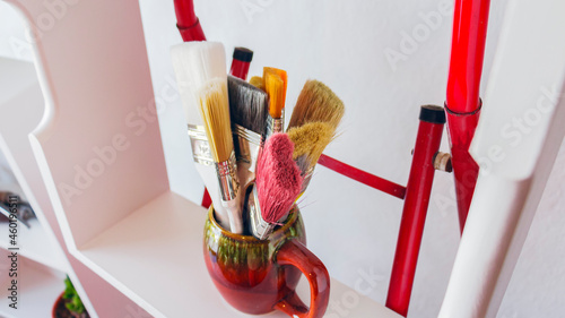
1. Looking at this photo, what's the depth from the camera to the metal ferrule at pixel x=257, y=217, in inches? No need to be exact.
Along the camera's viewing axis, the metal ferrule at pixel x=257, y=217 is 20 in out.
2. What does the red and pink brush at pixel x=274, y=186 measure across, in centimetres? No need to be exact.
Side to side, the width of the red and pink brush at pixel x=274, y=186 is about 4 cm.
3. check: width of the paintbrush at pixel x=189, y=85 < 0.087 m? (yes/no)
yes
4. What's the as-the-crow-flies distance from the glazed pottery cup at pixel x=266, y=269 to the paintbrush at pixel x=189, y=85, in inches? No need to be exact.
Measured in 3D, the distance from the glazed pottery cup at pixel x=266, y=269 to the paintbrush at pixel x=189, y=85 is 7 in.
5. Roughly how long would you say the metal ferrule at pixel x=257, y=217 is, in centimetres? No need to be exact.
A ruler laid along the metal ferrule at pixel x=257, y=217 would read about 5 cm.
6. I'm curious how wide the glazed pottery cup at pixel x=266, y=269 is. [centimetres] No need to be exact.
The width across the glazed pottery cup at pixel x=266, y=269 works out to 12 cm.
